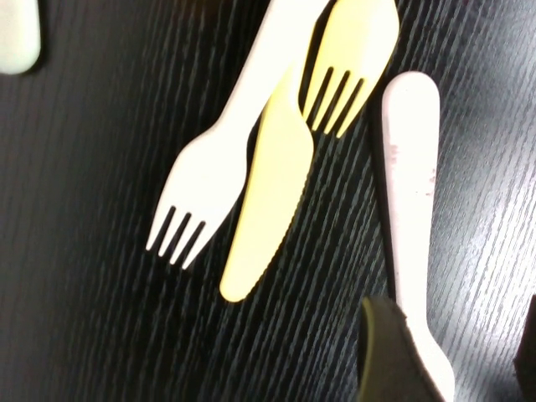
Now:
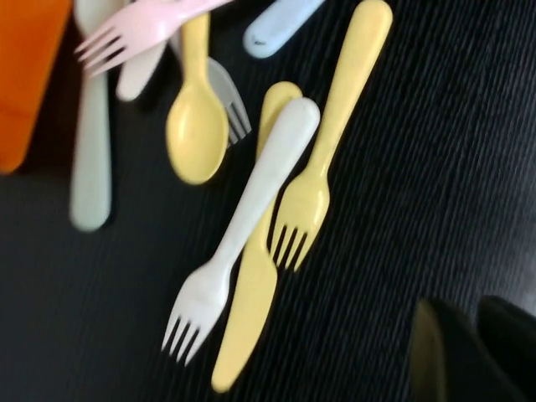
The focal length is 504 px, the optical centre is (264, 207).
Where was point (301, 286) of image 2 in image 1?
[347, 160]
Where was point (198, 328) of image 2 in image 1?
[201, 225]
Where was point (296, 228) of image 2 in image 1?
[347, 71]
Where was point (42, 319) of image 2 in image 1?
out of view
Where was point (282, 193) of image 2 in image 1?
[328, 15]
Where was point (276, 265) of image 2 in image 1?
[312, 129]
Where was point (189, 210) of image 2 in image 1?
[176, 43]
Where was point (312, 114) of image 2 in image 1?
out of view
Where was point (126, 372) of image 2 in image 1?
[95, 288]
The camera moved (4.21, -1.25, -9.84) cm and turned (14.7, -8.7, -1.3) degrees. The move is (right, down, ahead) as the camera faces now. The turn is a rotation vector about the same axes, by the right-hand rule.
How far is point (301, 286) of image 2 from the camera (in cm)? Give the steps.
Same point in image 1: (347, 160)
Lens distortion: small
Without the rotation = (347, 160) rotated by (-14.7, 8.7, 1.3) degrees = (430, 294)
Shift in x = 430 − 301 = 129 px
Pixels from centre = 430 − 264 = 166 px
Depth = (focal length × move right − pixels from centre × move ahead) / shift = (504 × 4.21 − 166 × (-9.84)) / 129 = (2121.84 − (-1633.44)) / 129 = 3755.28 / 129 = 29.1 cm
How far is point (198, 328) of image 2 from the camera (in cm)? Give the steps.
Same point in image 1: (201, 225)
Lens distortion: small
Without the rotation = (201, 225) rotated by (-14.7, 8.7, 1.3) degrees = (275, 358)
Shift in x = 275 − 198 = 77 px
Pixels from centre = 275 − 264 = 11 px
Depth = (focal length × move right − pixels from centre × move ahead) / shift = (504 × 4.21 − 11 × (-9.84)) / 77 = (2121.84 − (-108.24)) / 77 = 2230.08 / 77 = 29.0 cm
